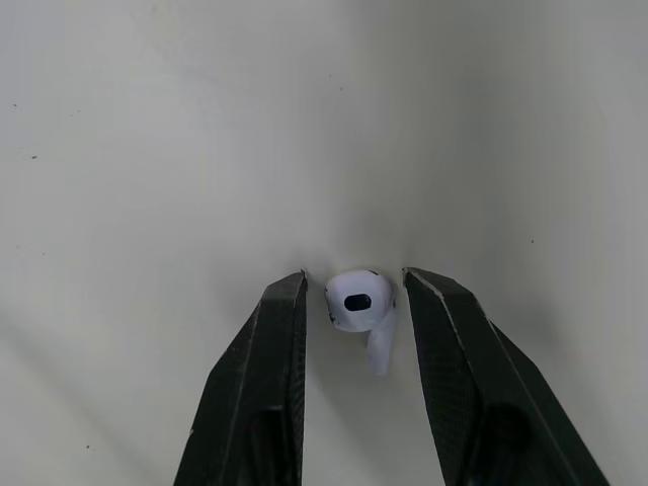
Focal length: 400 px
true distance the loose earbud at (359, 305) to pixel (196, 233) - 44 mm
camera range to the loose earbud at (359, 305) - 98 mm
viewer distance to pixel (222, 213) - 96 mm
